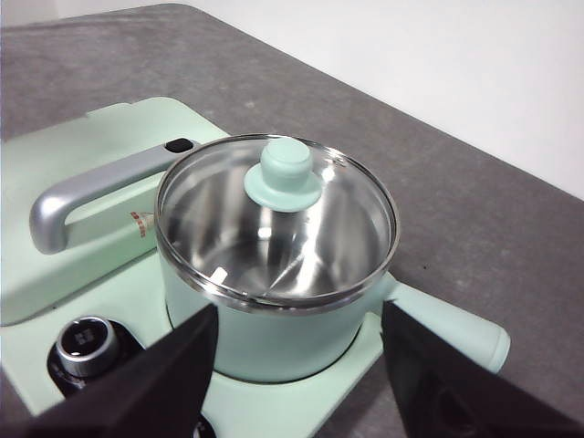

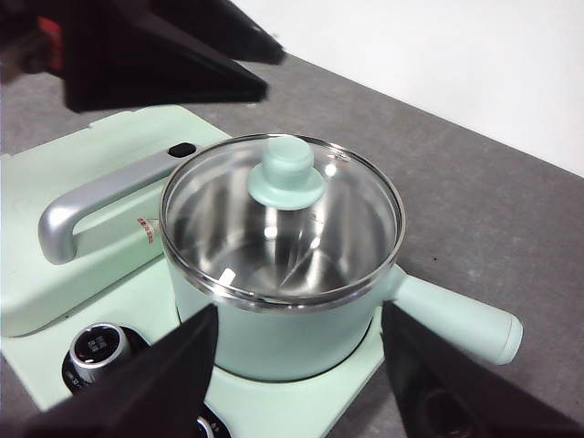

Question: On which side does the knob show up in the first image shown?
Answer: left

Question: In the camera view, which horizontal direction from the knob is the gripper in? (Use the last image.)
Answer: right

